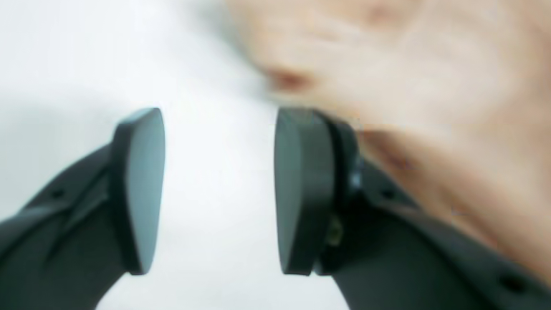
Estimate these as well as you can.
what is distance between pixel <203, 229> and pixel <187, 288>
[A] 0.019 metres
[B] 0.010 metres
[C] 0.036 metres
[D] 0.068 metres

[C] 0.036 metres

depth from camera for pixel <203, 229>
[A] 0.356 metres
[B] 0.221 metres

[B] 0.221 metres

What's the distance from my viewpoint to pixel <187, 288>?
[A] 0.106 metres
[B] 0.459 metres
[C] 0.221 metres

[C] 0.221 metres

Is pixel <463, 195> less than 0.31 metres from the camera?
[A] Yes
[B] No

[A] Yes

Say the depth of pixel <368, 278>.
[A] 0.021 metres
[B] 0.086 metres
[C] 0.010 metres
[D] 0.042 metres

[B] 0.086 metres

